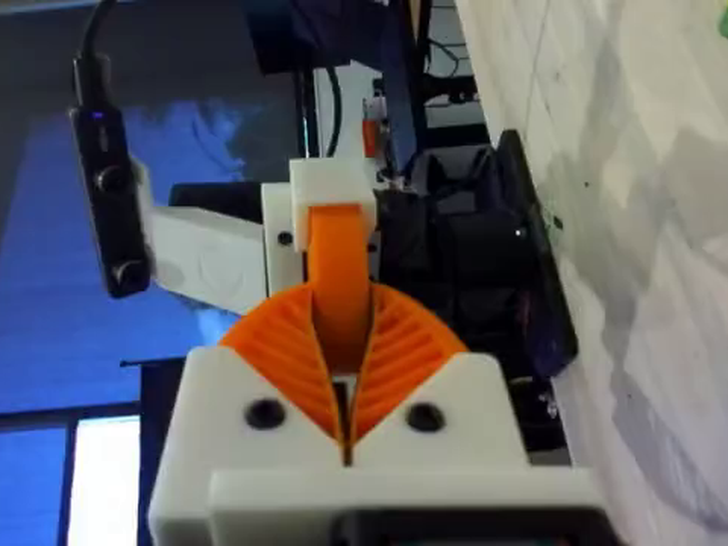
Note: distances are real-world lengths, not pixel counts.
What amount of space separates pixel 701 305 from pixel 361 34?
91.8 cm

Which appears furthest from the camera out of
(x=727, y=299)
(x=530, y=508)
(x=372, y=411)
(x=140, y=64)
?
(x=140, y=64)

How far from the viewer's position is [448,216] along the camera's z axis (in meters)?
0.456

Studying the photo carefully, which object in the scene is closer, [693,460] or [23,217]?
[693,460]

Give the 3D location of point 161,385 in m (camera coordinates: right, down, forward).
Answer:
(-0.743, 0.415, 2.004)

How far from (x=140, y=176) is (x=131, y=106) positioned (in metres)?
3.125

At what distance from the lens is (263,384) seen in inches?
4.94

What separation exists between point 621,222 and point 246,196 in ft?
0.733

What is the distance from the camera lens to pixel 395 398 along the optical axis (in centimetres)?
13.0

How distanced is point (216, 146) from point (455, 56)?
1334 millimetres

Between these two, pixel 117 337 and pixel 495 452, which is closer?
pixel 495 452

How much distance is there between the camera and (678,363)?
27.3 centimetres

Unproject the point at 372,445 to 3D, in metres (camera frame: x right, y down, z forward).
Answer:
(0.002, 0.034, 0.111)

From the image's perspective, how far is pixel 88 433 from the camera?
8.795 ft

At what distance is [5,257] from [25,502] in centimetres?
125.5

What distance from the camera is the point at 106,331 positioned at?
2.770 metres

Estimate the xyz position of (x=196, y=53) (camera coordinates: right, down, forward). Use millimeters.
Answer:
(-973, -1274, 3151)

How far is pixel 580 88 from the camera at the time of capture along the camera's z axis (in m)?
0.350

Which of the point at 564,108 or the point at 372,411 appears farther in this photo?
the point at 564,108

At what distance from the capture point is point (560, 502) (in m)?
0.090

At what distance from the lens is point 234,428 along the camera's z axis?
11.3 cm

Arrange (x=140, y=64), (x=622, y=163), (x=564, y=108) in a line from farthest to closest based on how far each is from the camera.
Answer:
(x=140, y=64) → (x=564, y=108) → (x=622, y=163)

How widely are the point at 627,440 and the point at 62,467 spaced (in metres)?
2.924
